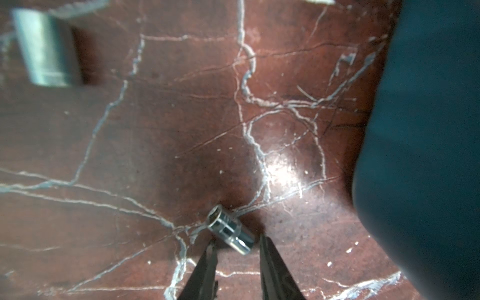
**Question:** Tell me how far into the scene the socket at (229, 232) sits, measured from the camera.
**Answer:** ~8.6 cm

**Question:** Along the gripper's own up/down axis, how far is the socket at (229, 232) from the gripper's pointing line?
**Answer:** 1.4 cm up

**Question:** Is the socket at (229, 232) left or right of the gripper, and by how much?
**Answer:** 0.5 cm to the left

